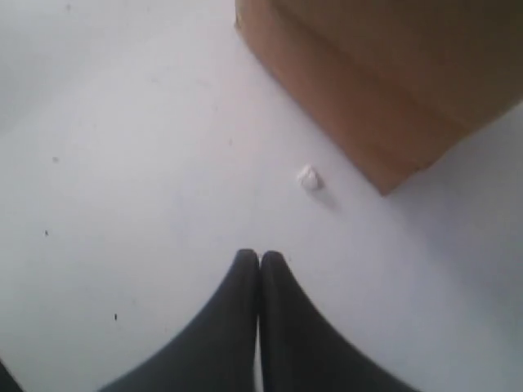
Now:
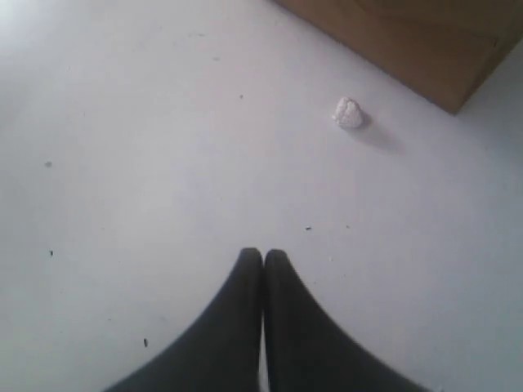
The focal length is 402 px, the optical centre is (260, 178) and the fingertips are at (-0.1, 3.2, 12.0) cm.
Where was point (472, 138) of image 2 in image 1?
[392, 217]
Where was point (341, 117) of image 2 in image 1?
[303, 180]
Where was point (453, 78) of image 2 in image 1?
[388, 176]
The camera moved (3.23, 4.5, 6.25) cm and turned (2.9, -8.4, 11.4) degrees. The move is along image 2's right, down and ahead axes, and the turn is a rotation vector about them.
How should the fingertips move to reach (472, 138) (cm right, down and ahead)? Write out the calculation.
Same point in image 1: (392, 217)
Lens distortion: small
Without the rotation = (392, 217) rotated by (-2.9, 8.4, -11.4) degrees = (469, 206)
Disparity in y = 206 - 138 = 68 px
Pixels from centre = 206 - 178 = 28 px
Depth = (focal length * move down - pixels from centre * move ahead) / disparity = (402 * 4.5 - 28 * 6.25) / 68 = (1809 - 175) / 68 = 1634 / 68 = 24.0 cm
Right of the camera = (x - centre x) * depth / focal length = (472 - 260) * 24.0 / 402 = 12.7 cm
Down from the camera = (y - centre y) * depth / focal length = (138 - 178) * 24.0 / 402 = -2.4 cm
Offset = (right, down, depth) - fingertips = (12.7, -2.4, 24.0) - (-0.1, 3.2, 12.0) = (12.8, -5.6, 12.0) cm
Between the fingers? no
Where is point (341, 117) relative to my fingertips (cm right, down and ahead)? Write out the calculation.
Same point in image 1: (303, 180)
Lens distortion: small
Without the rotation = (303, 180) rotated by (-2.9, 8.4, -11.4) degrees = (365, 186)
Disparity in y = 186 - 117 = 69 px
Pixels from centre = 186 - 178 = 8 px
Depth = (focal length * move down - pixels from centre * move ahead) / disparity = (402 * 4.5 - 8 * 6.25) / 69 = (1809 - 50) / 69 = 1759 / 69 = 25.5 cm
Right of the camera = (x - centre x) * depth / focal length = (341 - 260) * 25.5 / 402 = 5.1 cm
Down from the camera = (y - centre y) * depth / focal length = (117 - 178) * 25.5 / 402 = -3.9 cm
Offset = (right, down, depth) - fingertips = (5.1, -3.9, 25.5) - (-0.1, 3.2, 12.0) = (5.2, -7.1, 13.5) cm
Between the fingers? no
